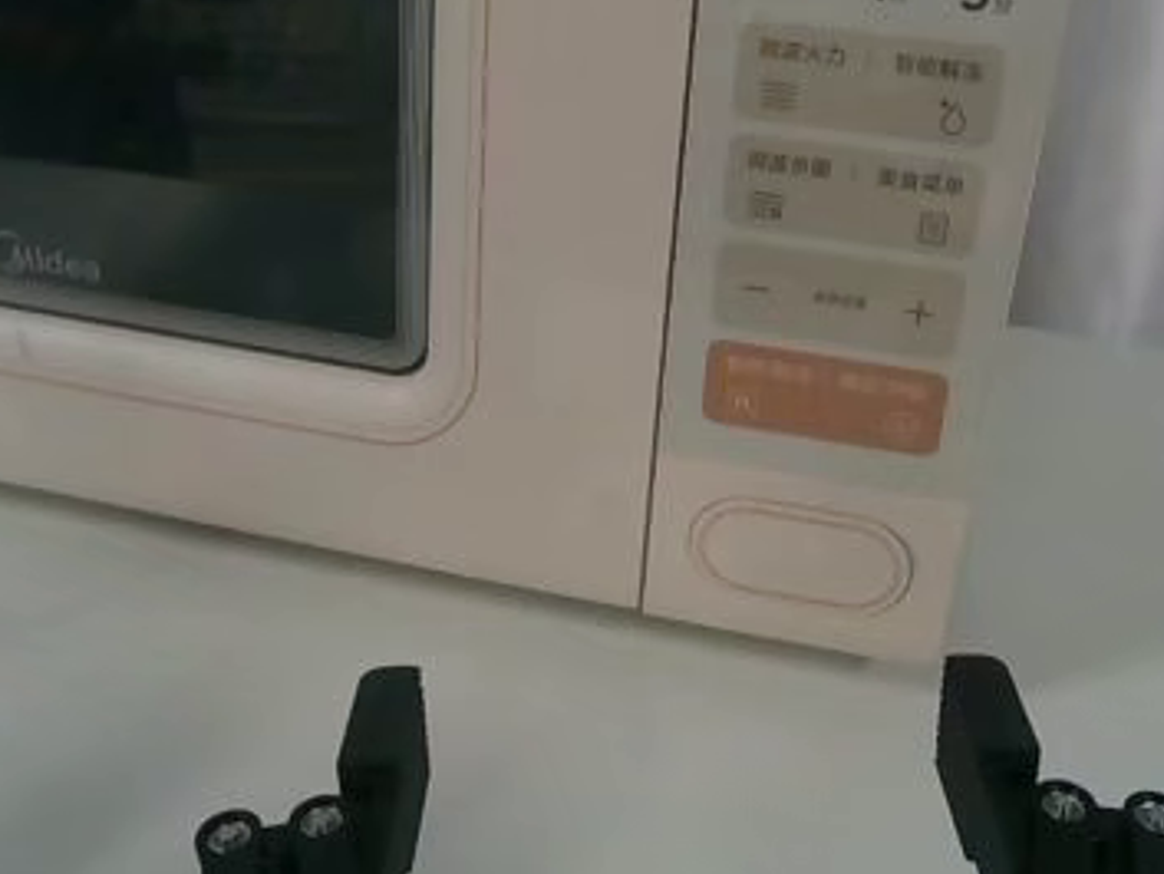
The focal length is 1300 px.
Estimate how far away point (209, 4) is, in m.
0.319
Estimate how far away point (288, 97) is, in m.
0.324
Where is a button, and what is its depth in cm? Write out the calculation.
Position in the image: (796, 559)
Edges: (692, 538), (911, 569)
Size in the image = √((911 − 692)² + (569 − 538)²) = 221 px
Real size ≈ 5.6 cm
Depth = focal length × real size / size in the image = 1300 × 5.6 / 221 = 32.9 cm
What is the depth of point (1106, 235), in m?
0.614
